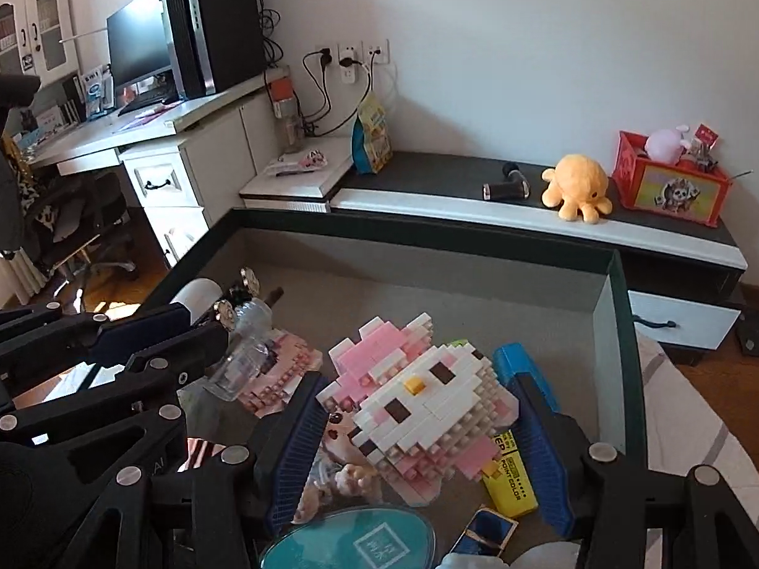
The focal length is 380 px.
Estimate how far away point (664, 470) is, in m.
0.155
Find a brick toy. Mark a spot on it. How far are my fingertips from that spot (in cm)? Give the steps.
Where the fingertips would meet: at (418, 391), depth ~ 12.9 cm
Brick toy: at (430, 407), depth ~ 9.2 cm
Forward = object depth - fingertip depth = 9.2 - 12.9 = -3.7 cm
Right of the fingertips ~ 0.3 cm
Down from the fingertips ~ -0.6 cm
Straight-line distance = sqrt(forward**2 + right**2 + down**2) = sqrt((-3.7)**2 + 0.3**2 + (-0.6)**2) = 3.8 cm
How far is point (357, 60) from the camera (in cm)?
104.7
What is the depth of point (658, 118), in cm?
90.8
